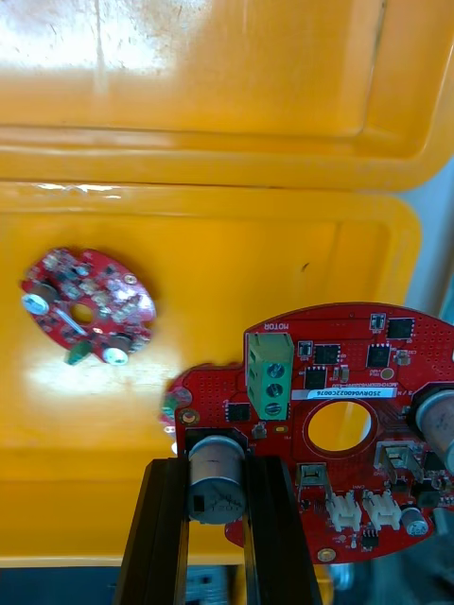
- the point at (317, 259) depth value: 10.1 in
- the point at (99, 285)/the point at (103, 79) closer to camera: The point at (103, 79)
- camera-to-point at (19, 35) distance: 7.7 in
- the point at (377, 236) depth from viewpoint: 7.8 in
